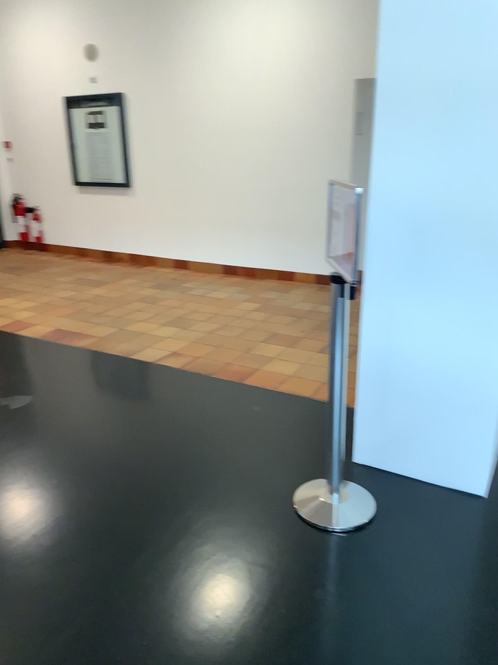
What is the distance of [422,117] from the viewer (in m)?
2.15

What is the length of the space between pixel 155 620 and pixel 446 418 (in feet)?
4.76

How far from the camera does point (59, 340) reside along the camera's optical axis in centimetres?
445

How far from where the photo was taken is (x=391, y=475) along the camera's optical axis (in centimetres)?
265

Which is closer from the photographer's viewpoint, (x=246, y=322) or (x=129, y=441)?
(x=129, y=441)

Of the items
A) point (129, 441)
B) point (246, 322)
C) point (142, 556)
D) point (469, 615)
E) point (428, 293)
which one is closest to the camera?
point (469, 615)

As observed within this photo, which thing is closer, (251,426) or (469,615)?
(469,615)

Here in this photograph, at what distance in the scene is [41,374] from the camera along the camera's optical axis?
150 inches

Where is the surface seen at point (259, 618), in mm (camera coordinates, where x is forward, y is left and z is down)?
(1836, -38, 975)

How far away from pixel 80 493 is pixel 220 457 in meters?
0.70

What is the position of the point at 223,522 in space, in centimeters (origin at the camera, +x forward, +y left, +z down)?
(232, 10, 83)

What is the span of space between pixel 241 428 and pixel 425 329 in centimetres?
121

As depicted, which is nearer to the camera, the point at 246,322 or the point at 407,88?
the point at 407,88

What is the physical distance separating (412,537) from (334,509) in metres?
0.32

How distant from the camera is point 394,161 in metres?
2.25

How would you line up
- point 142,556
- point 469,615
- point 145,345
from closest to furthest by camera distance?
point 469,615 → point 142,556 → point 145,345

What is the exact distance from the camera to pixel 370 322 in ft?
8.20

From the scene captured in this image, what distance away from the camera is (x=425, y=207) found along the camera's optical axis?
88.1 inches

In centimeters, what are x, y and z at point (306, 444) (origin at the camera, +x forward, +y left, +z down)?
(294, -31, 63)

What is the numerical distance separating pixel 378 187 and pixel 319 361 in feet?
6.24

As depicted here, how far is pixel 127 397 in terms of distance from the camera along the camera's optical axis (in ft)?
11.4

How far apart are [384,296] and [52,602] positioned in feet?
5.77

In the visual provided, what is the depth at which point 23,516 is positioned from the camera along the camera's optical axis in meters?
2.35
